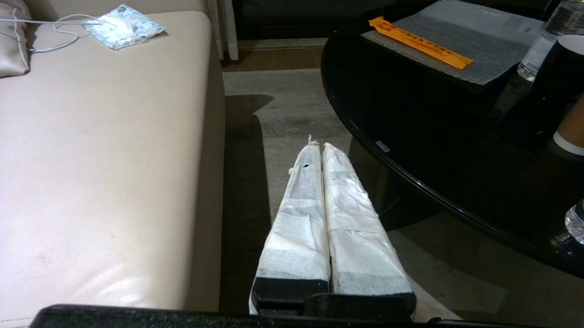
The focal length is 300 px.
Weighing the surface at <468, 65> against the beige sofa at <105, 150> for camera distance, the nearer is the beige sofa at <105, 150>.
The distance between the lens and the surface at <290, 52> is 156.6 centimetres.
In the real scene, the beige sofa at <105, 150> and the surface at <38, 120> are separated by 14.7 centimetres, point to point.
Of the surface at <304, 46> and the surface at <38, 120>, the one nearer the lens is the surface at <38, 120>.
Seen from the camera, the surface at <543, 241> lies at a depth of 35.3 centimetres.
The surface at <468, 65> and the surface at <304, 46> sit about 112.3 centimetres from each other.
